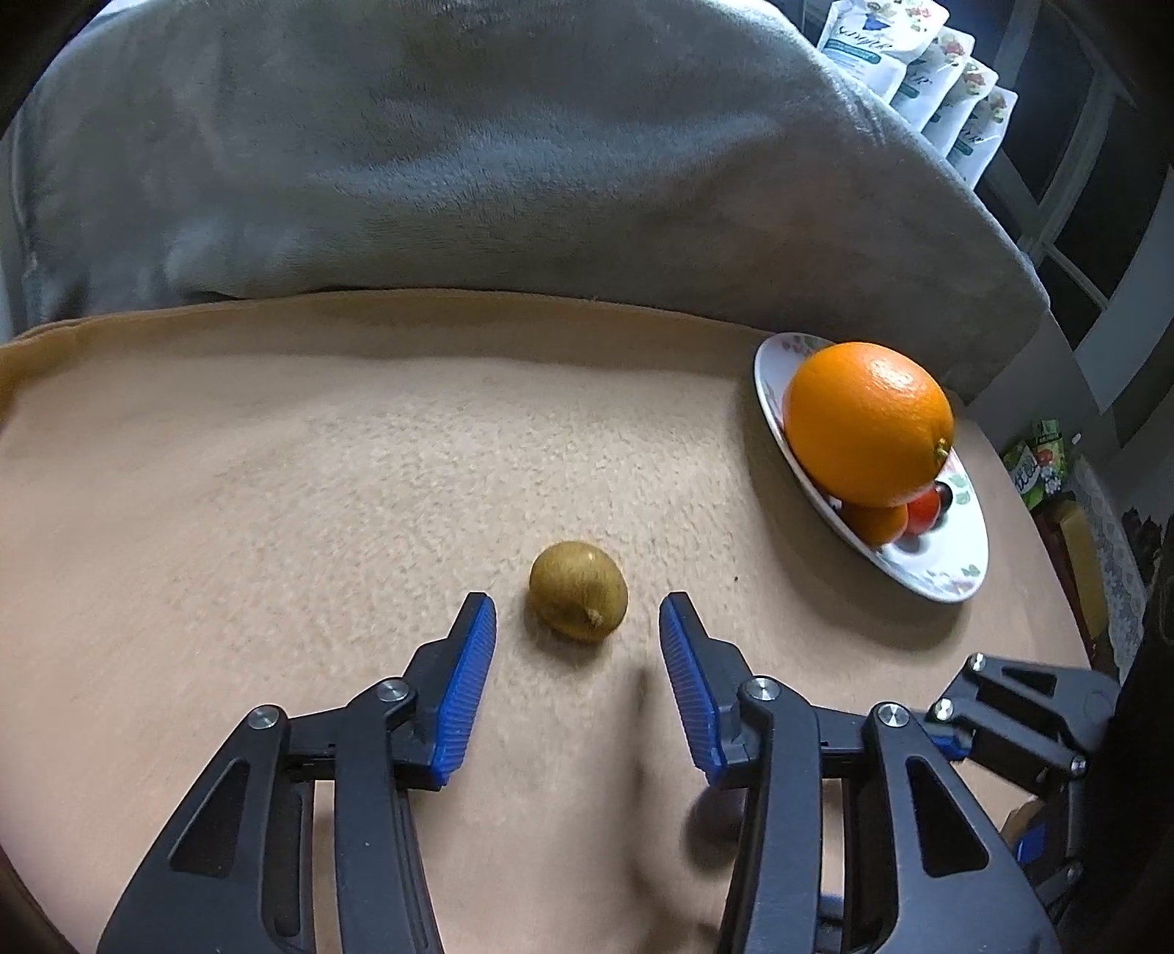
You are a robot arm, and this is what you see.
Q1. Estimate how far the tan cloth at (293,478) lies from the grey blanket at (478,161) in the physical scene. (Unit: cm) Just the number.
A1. 13.1

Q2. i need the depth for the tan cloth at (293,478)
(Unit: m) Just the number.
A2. 0.132

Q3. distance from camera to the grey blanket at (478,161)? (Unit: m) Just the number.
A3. 0.131

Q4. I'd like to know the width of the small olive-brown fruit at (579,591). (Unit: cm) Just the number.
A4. 2.8

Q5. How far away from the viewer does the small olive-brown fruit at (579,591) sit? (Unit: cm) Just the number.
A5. 11.7

